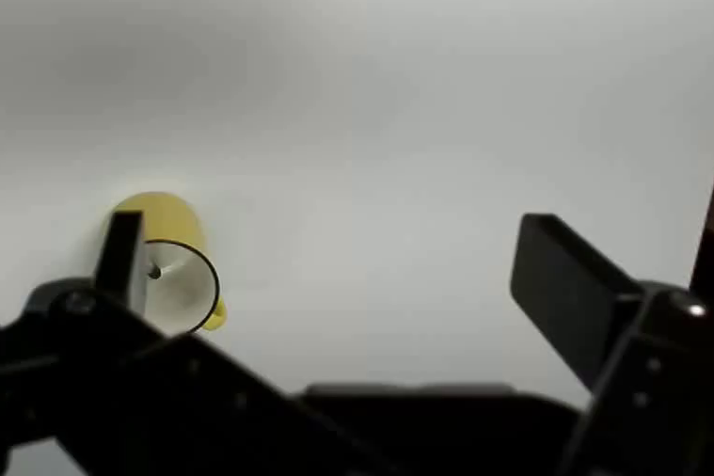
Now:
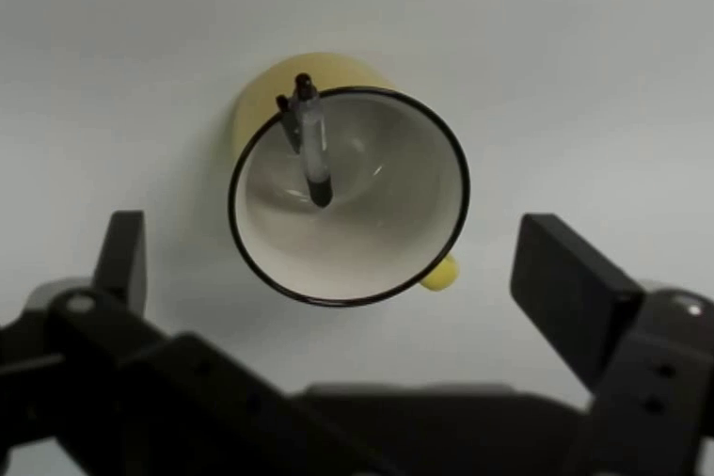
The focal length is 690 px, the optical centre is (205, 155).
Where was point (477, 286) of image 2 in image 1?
[253, 313]
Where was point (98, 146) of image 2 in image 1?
[18, 242]
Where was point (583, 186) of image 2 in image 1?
[310, 257]
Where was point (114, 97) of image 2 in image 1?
[28, 215]
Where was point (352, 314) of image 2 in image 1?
hidden
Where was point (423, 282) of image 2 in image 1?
[205, 323]
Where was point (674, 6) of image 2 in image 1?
[350, 163]
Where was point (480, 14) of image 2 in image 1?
[242, 168]
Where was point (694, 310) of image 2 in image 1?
on the gripper
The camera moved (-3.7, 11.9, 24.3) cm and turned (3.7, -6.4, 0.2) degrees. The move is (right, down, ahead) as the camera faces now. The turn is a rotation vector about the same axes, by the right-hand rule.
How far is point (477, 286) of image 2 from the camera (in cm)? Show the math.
Same point in image 1: (253, 313)
Lens distortion: small
Without the rotation = (253, 313) rotated by (-3.7, 6.4, -0.2) degrees = (334, 363)
Shift in x = 334 − 477 = -143 px
Pixels from centre = 334 − 205 = 129 px
Depth = (focal length × move right − pixels from centre × move ahead) / shift = (690 × (-3.7) − 129 × 24.3) / (-143) = (-2553 − 3134.7) / (-143) = -5687.7 / (-143) = 39.8 cm
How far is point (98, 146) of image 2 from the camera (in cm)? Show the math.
Same point in image 1: (18, 242)
Lens distortion: small
Without the rotation = (18, 242) rotated by (-3.7, 6.4, -0.2) degrees = (98, 286)
Shift in y = 286 − 146 = 140 px
Pixels from centre = 286 − 155 = 131 px
Depth = (focal length × move down − pixels from centre × move ahead) / shift = (690 × 11.9 − 131 × 24.3) / 140 = (8211 − 3183.3) / 140 = 5027.7 / 140 = 35.9 cm
